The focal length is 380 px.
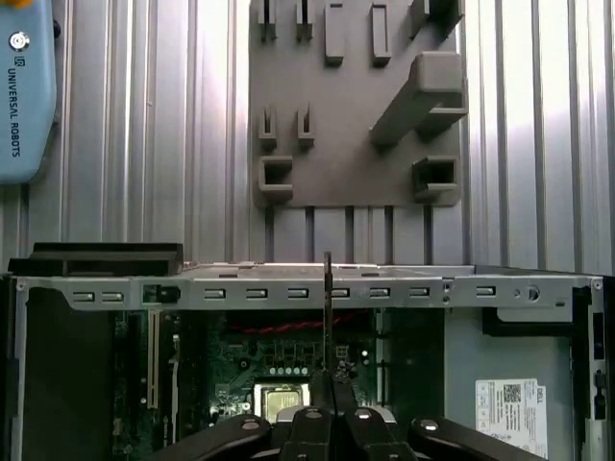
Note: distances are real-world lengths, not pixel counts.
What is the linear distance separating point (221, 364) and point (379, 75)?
12.56 inches

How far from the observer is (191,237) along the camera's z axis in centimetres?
36.9

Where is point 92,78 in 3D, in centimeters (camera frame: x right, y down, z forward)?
(-21.0, -15.5, 37.1)

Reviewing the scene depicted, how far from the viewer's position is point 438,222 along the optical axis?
381mm

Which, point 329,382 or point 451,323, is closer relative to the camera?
point 329,382

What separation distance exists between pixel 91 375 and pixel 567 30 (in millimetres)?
563

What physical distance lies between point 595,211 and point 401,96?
0.884ft

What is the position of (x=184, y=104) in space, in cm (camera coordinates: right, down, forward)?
(-12.1, -13.0, 37.4)

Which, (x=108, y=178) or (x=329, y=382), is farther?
(x=108, y=178)

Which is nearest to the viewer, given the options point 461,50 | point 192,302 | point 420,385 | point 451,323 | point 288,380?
point 192,302

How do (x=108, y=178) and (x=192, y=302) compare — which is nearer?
(x=192, y=302)

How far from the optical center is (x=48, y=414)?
0.231 meters

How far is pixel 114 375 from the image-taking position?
0.346 meters

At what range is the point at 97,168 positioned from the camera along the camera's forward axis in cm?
36.7

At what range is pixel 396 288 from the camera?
206mm

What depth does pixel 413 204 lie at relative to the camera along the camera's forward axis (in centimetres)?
37.5

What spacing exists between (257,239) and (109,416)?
0.683ft

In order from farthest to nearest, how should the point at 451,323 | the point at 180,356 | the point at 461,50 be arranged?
the point at 461,50 > the point at 180,356 > the point at 451,323

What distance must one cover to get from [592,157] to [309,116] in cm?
29.8

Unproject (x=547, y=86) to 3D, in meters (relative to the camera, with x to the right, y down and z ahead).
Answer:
(0.251, -0.155, 0.392)

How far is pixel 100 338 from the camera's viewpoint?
0.325m

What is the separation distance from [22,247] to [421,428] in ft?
1.302

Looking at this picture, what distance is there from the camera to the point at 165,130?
37.2cm
